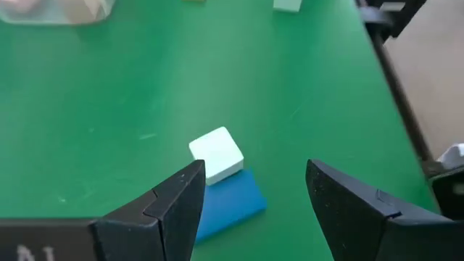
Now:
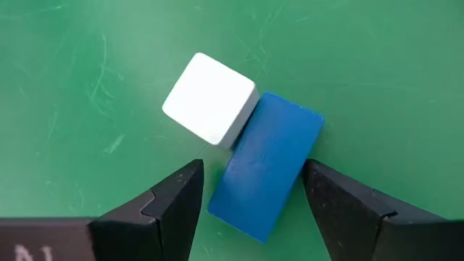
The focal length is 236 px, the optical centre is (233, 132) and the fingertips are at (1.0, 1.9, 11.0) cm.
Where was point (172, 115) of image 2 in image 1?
[192, 150]
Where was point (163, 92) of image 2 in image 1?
[193, 136]
